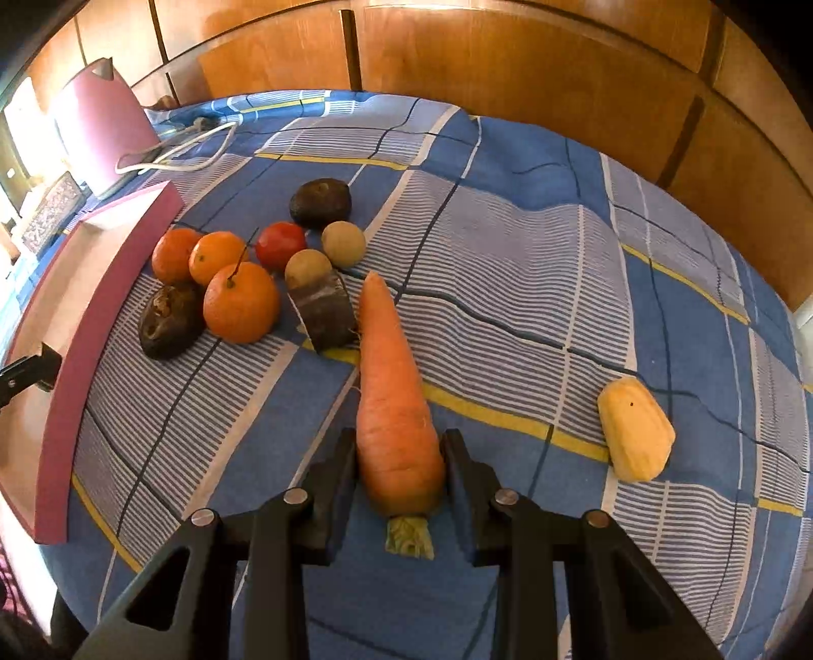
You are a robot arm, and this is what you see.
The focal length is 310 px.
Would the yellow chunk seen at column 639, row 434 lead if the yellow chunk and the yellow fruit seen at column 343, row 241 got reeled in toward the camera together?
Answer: yes
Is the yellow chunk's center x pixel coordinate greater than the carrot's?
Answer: yes
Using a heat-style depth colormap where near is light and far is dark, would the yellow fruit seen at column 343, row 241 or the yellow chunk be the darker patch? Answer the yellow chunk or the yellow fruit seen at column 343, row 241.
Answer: the yellow fruit
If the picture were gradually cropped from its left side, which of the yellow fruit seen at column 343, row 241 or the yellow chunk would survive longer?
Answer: the yellow chunk
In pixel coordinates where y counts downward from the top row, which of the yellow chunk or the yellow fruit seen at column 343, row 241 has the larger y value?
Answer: the yellow chunk
